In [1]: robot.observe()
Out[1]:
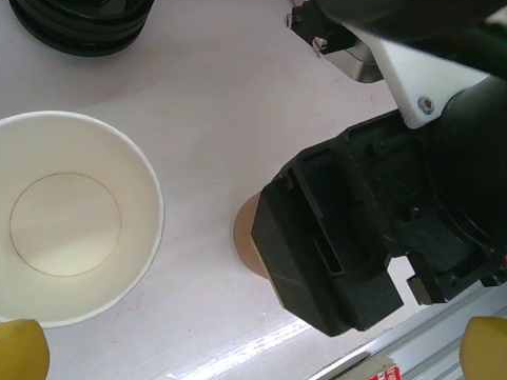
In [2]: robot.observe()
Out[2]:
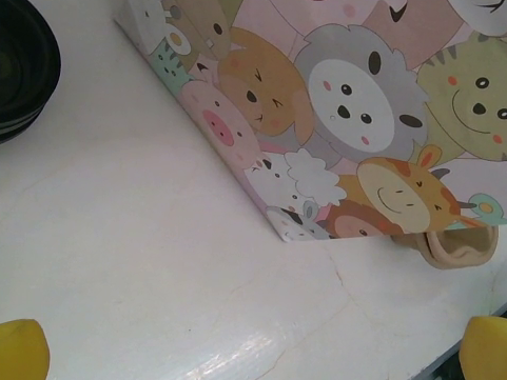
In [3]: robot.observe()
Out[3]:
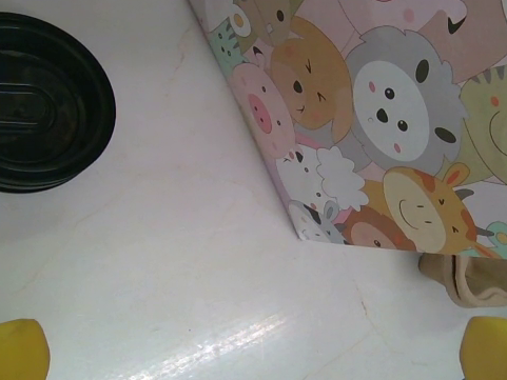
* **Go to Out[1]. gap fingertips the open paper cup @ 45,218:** 19 cm
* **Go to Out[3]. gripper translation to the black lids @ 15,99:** 12 cm left; 2 cm up; 15 cm forward
